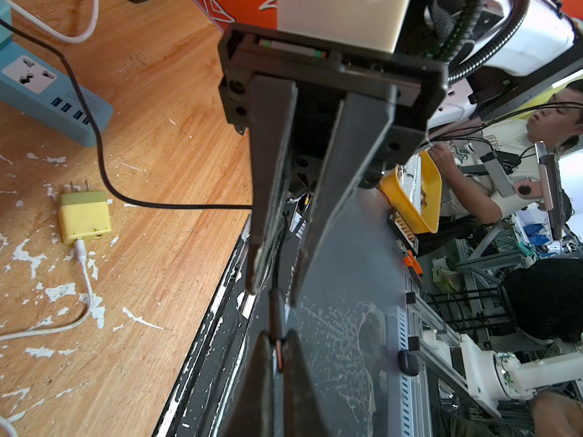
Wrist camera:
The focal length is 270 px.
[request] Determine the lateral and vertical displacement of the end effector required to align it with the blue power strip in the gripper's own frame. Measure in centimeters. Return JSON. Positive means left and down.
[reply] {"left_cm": 27.4, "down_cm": -6.6}
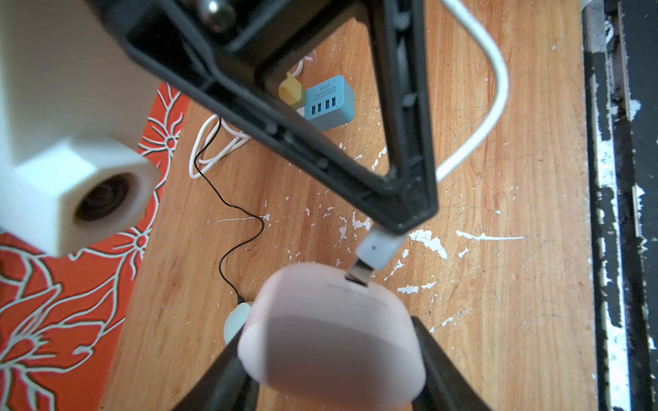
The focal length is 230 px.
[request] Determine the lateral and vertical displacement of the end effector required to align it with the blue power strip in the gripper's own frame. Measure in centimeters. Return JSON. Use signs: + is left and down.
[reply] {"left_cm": 0.3, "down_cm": -6.3}
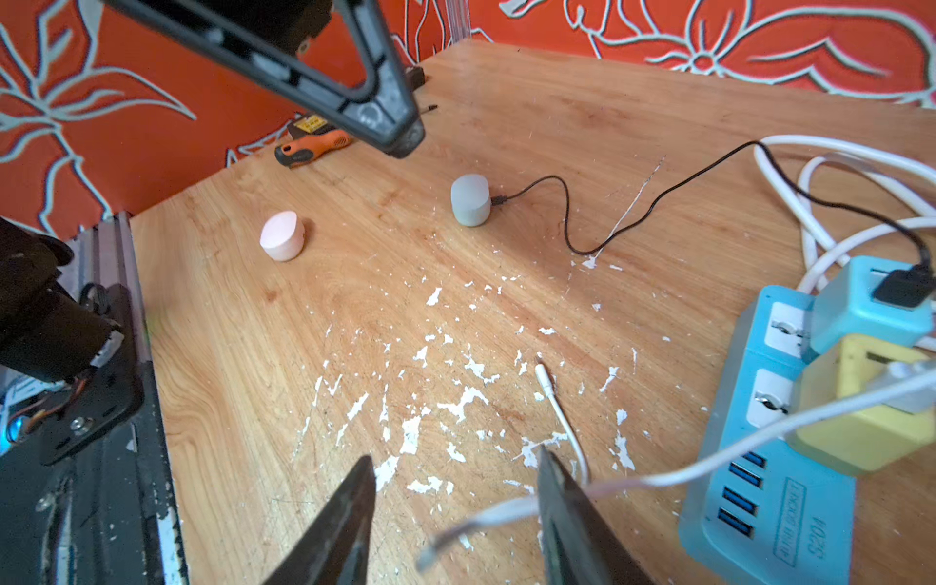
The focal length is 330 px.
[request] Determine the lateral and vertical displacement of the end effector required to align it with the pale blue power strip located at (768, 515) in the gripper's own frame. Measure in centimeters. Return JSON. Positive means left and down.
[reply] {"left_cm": -13.8, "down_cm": 6.3}
